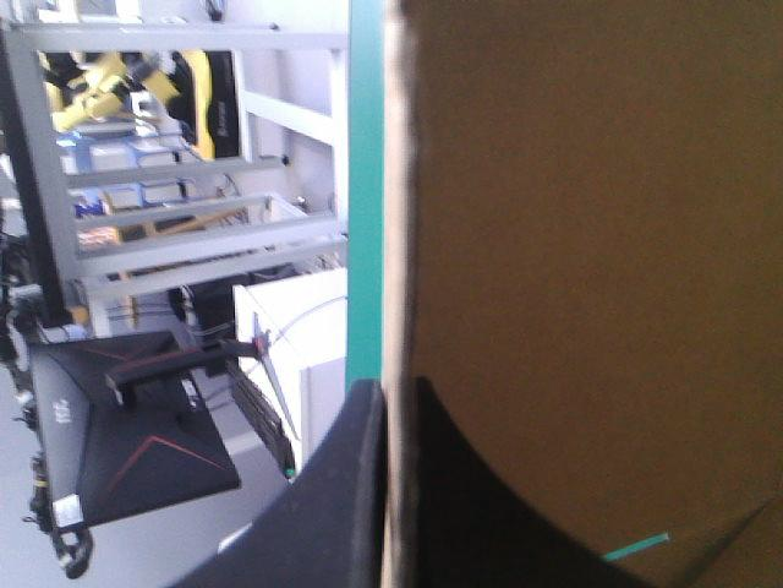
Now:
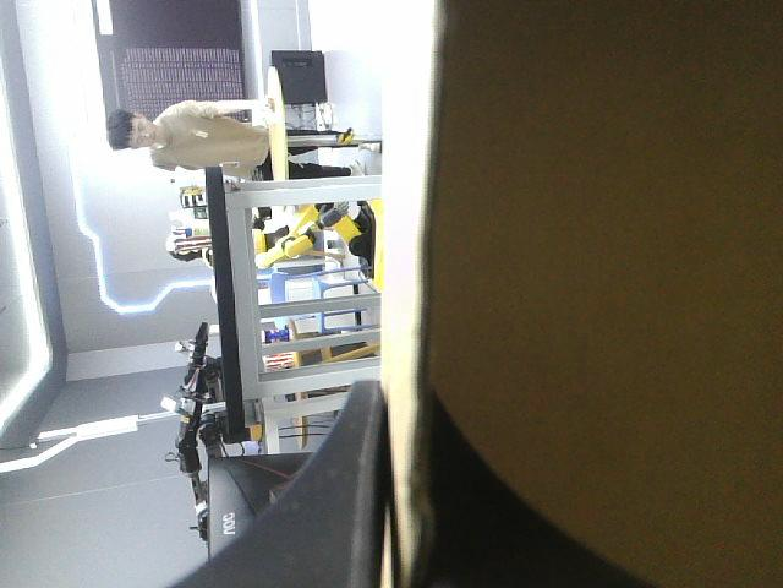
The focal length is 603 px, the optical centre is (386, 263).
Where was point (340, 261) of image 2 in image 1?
[155, 125]
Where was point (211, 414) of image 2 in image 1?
[23, 299]
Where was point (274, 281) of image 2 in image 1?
[78, 147]
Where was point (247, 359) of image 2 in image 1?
[59, 237]
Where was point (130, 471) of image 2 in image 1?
out of view
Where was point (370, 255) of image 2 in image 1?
[190, 118]
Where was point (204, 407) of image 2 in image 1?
[12, 291]
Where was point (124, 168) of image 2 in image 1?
out of view
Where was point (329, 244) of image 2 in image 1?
[141, 105]
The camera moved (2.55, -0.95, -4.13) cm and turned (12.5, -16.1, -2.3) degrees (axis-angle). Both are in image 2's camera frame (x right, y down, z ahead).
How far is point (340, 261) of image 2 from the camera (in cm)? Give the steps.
Same point in image 1: (155, 125)
Lens distortion: small
Corrected for the turn = (155, 125) rotated by (-12.5, 16.1, 2.3) degrees = (341, 259)
Shift in y = 259 - 261 = -2 px, too small to triangulate
Depth by eye ~ 360.5 cm
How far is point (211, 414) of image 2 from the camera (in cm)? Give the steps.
Same point in image 1: (23, 299)
Lens distortion: small
Corrected for the turn = (23, 299) rotated by (-12.5, 16.1, 2.3) degrees = (214, 413)
Shift in x = 214 - 211 = 3 px, too small to triangulate
Depth by eye ~ 156.2 cm
